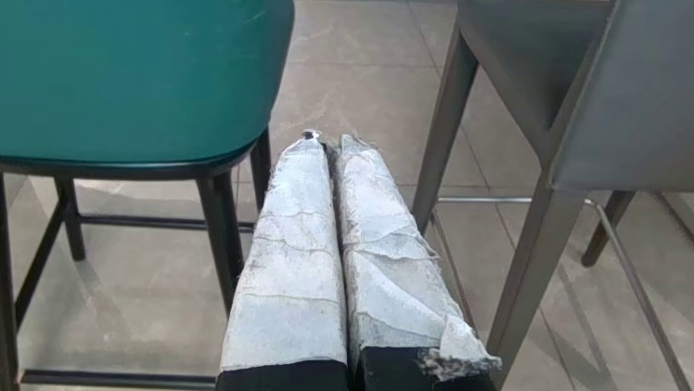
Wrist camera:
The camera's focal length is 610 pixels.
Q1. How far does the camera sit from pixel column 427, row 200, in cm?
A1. Around 113.7 cm

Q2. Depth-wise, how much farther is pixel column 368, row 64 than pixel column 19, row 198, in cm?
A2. Around 64.6 cm

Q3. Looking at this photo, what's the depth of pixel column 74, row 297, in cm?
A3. Around 109.5 cm

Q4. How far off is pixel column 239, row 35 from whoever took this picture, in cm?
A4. Around 49.0 cm

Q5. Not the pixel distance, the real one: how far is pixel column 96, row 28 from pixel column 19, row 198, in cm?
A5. Around 101.7 cm

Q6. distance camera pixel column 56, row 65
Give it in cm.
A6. Around 46.8 cm

